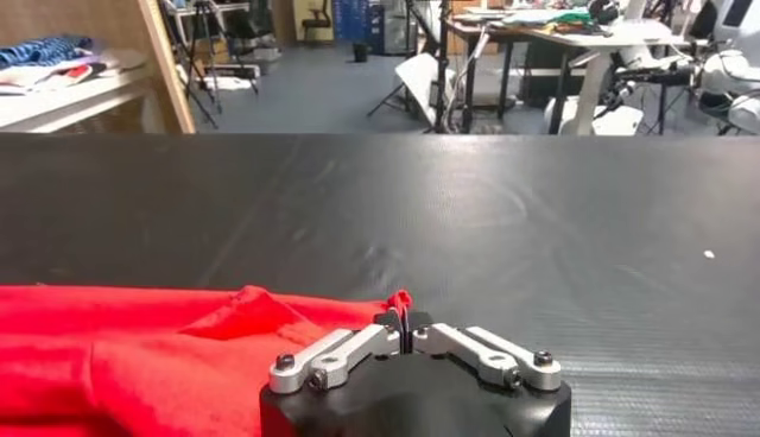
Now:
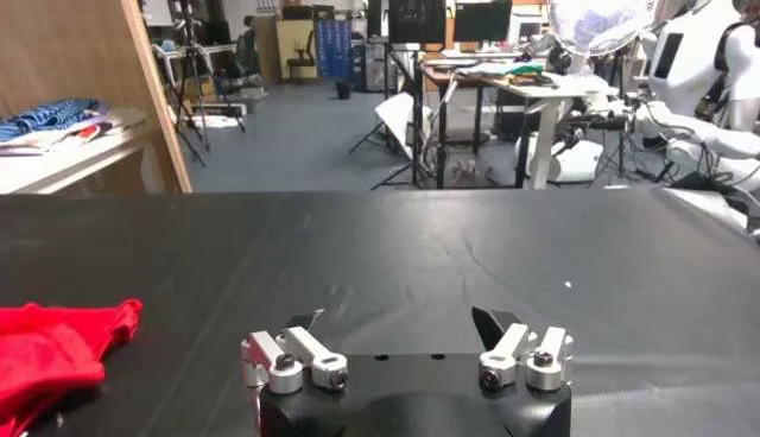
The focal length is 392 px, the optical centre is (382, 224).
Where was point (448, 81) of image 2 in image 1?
[478, 34]
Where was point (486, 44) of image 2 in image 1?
[516, 1]
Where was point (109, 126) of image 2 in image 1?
[103, 67]
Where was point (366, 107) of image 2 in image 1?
[384, 70]
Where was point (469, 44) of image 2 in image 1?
[498, 1]
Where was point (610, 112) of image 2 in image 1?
[673, 64]
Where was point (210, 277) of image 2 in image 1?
[203, 232]
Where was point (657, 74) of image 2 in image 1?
[727, 22]
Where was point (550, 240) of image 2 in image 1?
[661, 195]
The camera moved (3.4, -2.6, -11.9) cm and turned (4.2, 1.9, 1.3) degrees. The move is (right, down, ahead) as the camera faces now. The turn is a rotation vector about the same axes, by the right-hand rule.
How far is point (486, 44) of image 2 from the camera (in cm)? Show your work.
Same point in image 1: (516, 1)
Lens distortion: small
With the camera's turn undone = (516, 1) rotated by (-4.2, -1.9, -1.3) degrees = (492, 37)
Disparity in y = 37 - 44 = -7 px, too small to triangulate
Estimated depth ≈ 353.6 cm
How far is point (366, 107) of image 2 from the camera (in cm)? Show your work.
Same point in image 1: (384, 70)
Lens distortion: small
With the camera's turn undone = (384, 70) rotated by (-4.2, -1.9, -1.3) degrees = (368, 102)
Disparity in y = 102 - 107 = -5 px, too small to triangulate
Estimated depth ≈ 497.5 cm
